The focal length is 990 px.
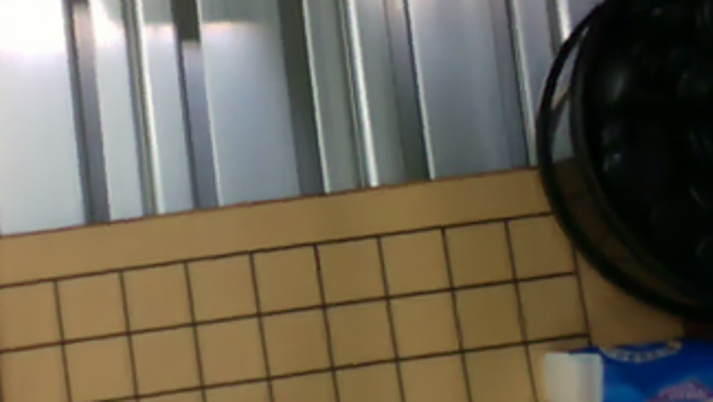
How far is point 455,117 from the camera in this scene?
1.226 feet

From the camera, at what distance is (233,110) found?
36.5 centimetres

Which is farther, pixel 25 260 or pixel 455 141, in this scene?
pixel 455 141

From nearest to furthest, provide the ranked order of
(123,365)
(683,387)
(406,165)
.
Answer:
1. (683,387)
2. (123,365)
3. (406,165)

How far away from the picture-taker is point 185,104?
14.31 inches

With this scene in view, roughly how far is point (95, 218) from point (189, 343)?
0.06 meters

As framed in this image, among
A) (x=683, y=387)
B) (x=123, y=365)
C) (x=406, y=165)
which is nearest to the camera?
(x=683, y=387)

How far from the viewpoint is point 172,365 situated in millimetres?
348

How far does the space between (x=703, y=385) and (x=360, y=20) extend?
0.17m

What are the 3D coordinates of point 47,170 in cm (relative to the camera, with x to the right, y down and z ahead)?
(-11.3, -1.1, 35.5)

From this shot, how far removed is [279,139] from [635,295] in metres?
0.14

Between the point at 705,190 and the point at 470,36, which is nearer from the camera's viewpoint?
the point at 705,190

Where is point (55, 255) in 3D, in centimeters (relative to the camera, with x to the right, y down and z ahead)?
(-10.7, 2.0, 34.8)

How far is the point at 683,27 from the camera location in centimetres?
33.9

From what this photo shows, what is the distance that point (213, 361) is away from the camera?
34.9 cm

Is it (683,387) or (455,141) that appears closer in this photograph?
(683,387)

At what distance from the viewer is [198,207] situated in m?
0.36

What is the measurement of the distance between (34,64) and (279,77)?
9.1 centimetres

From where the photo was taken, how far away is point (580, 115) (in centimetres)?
32.3

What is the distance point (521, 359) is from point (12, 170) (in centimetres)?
19.6

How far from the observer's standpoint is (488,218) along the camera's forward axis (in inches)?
14.36

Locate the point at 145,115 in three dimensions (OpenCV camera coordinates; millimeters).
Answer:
(-78, -32, 361)

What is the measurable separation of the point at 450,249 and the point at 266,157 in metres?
0.07
